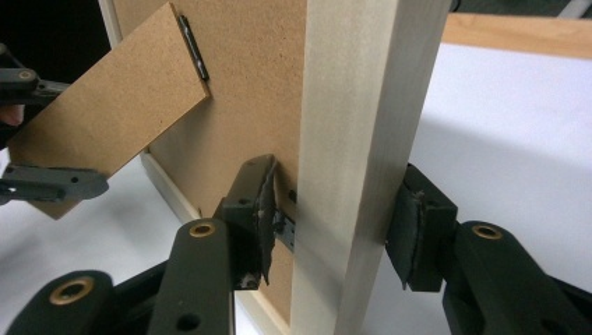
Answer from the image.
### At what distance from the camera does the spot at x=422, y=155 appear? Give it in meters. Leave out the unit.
0.212

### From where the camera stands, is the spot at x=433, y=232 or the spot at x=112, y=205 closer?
spot at x=433, y=232

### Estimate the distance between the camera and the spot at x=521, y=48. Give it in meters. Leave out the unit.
0.279

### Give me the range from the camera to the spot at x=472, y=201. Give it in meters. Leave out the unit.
0.180

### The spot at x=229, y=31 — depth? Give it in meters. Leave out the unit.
0.108

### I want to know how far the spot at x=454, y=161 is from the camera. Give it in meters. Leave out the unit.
0.202

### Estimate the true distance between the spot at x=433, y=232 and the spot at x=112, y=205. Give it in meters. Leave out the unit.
0.291

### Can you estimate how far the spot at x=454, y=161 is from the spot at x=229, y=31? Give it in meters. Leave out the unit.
0.166

